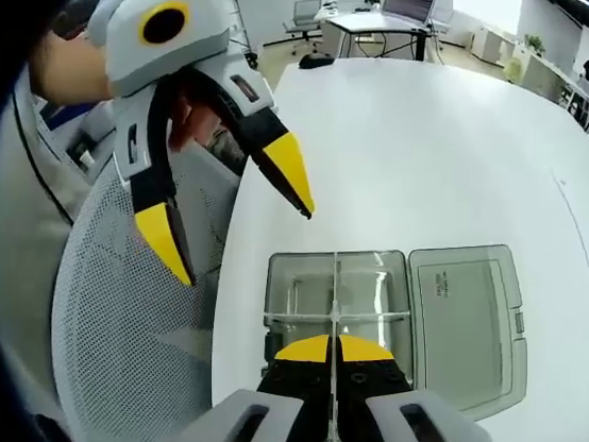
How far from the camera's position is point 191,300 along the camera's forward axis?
244 millimetres

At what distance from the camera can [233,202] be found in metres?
0.319

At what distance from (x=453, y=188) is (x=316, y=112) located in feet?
0.891

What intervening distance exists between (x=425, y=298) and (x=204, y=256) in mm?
256

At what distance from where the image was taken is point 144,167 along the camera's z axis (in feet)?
0.334

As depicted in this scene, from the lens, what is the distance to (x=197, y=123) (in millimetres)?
140

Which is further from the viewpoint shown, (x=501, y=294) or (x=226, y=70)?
(x=501, y=294)

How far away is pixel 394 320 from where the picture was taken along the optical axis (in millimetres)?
174

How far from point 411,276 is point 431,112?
1.136 ft

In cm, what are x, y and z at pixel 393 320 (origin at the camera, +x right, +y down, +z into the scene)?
(8.9, 9.1, 17.5)

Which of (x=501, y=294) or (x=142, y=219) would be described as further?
(x=501, y=294)

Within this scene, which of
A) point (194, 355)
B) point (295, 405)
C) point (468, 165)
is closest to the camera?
point (295, 405)

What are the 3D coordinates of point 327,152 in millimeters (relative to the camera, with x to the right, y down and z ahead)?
(47, -101, 315)

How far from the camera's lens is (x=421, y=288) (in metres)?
0.165

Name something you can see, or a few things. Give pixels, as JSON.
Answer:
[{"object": "mesh chair", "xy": [128, 328]}, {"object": "thin cross-shaped clear divider", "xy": [334, 296]}]

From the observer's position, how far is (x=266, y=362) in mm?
188

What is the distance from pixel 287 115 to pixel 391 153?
0.212 m

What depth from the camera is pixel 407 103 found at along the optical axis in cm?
35.5
